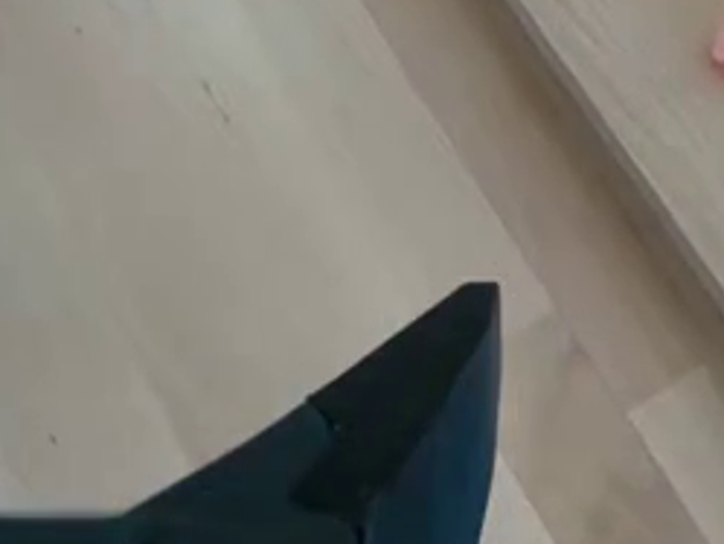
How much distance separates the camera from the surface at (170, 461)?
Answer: about 34.9 centimetres
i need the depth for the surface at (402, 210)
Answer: about 37.7 centimetres
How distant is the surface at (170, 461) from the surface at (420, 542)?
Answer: about 28.7 centimetres
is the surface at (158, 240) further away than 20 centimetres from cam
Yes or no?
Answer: yes
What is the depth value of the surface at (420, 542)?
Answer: about 7.3 centimetres
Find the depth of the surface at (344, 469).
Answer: about 6.8 centimetres
